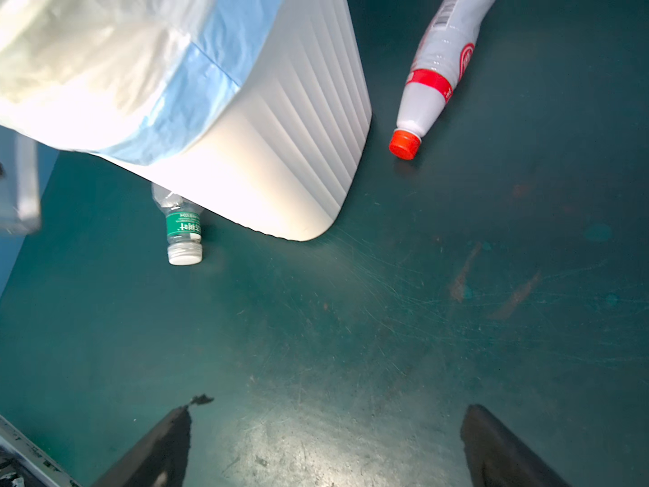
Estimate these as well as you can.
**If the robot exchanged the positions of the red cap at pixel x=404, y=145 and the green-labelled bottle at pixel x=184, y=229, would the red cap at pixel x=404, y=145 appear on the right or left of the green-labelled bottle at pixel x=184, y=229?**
left

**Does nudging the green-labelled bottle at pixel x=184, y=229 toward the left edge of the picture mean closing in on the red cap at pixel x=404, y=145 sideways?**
no

